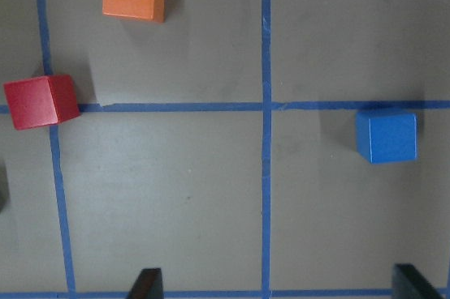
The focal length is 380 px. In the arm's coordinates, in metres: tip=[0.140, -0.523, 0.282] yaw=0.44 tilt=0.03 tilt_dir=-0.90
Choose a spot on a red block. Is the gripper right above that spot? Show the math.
Red block: pixel (40, 101)
Going straight down, the gripper lands at: (255, 152)
Error right in the picture: about -0.216 m
Error up in the picture: about 0.067 m
Picture right, in the arm's axes = (cos(yaw), sin(yaw)) = (cos(0.44), sin(0.44)) = (0.905, 0.426)
Picture up, in the arm's axes = (-sin(yaw), cos(yaw)) = (-0.426, 0.905)
Move = error right * picture right + error up * picture up = -0.216 * (0.905, 0.426) + 0.067 * (-0.426, 0.905) = (-0.224, -0.031) m
Target = tip + move = (0.140, -0.523) + (-0.224, -0.031) = (-0.084, -0.554) m
Length of the move = sqrt((-0.224)^2 + (-0.031)^2) = 0.226 m
Lined up (within 0.02 m)? 0.226 >= 0.02, so no
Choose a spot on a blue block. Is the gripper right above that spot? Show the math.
Blue block: pixel (387, 130)
Going straight down, the gripper lands at: (255, 152)
Error right in the picture: about 0.133 m
Error up in the picture: about 0.029 m
Picture right, in the arm's axes = (cos(yaw), sin(yaw)) = (cos(0.44), sin(0.44)) = (0.905, 0.426)
Picture up, in the arm's axes = (-sin(yaw), cos(yaw)) = (-0.426, 0.905)
Move = error right * picture right + error up * picture up = 0.133 * (0.905, 0.426) + 0.029 * (-0.426, 0.905) = (0.108, 0.083) m
Target = tip + move = (0.140, -0.523) + (0.108, 0.083) = (0.248, -0.440) m
Length of the move = sqrt(0.108^2 + 0.083^2) = 0.136 m
Lined up (within 0.02 m)? 0.136 >= 0.02, so no
